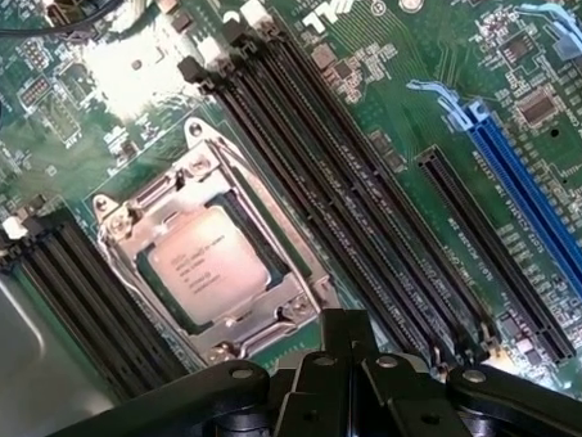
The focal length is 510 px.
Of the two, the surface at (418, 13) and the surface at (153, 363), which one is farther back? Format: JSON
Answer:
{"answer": "surface at (153, 363)"}
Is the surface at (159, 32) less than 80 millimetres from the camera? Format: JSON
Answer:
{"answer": false}
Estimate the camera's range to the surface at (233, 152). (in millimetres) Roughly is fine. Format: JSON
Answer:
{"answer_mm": 197}
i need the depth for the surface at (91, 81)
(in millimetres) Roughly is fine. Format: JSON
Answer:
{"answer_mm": 207}
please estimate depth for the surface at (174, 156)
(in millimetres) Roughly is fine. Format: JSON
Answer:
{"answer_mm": 207}
